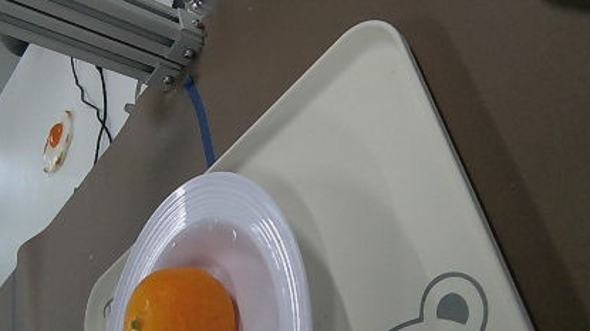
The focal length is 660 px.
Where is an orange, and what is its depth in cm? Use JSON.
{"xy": [181, 314], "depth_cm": 38.9}
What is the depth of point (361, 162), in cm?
36.6
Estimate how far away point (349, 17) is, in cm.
40.7
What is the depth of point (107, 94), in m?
0.961
